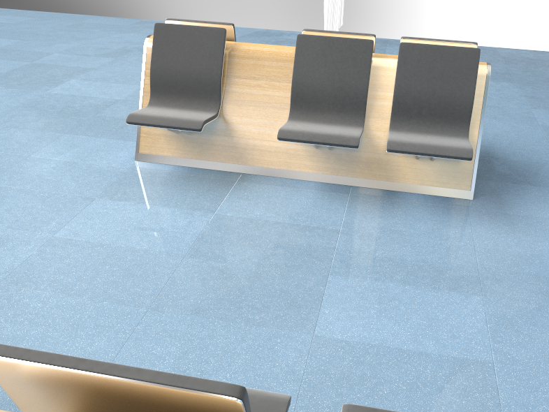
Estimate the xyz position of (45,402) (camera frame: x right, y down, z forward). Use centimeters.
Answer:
(-45, 38, 122)

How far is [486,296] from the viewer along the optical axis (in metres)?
2.92

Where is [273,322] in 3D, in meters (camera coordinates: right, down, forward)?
(0.00, 0.51, 2.68)

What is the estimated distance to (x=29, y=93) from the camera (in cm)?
569

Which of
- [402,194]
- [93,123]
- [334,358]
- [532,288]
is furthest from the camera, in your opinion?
[93,123]

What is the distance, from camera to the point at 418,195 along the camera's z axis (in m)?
3.95

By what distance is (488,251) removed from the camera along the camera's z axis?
3.32 metres

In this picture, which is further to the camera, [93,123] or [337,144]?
[93,123]

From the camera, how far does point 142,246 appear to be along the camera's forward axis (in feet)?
10.6

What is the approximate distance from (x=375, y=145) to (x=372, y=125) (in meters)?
0.13

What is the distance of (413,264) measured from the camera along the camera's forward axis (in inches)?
125

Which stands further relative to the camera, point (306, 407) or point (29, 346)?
point (29, 346)

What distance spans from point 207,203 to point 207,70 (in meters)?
0.95

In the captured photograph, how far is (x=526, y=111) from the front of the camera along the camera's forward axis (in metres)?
5.75

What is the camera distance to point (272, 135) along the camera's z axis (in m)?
4.12

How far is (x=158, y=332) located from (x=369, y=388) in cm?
90

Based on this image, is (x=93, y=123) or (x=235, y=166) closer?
(x=235, y=166)

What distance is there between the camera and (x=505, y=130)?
17.1 feet

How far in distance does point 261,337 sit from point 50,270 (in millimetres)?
1131

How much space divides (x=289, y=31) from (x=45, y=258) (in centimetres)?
665

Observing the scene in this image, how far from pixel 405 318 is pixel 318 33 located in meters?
2.17

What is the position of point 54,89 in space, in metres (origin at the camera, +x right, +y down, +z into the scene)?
(-2.05, -1.08, 5.82)

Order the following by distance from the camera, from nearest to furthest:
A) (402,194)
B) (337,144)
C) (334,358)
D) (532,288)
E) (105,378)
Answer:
(105,378), (334,358), (532,288), (337,144), (402,194)
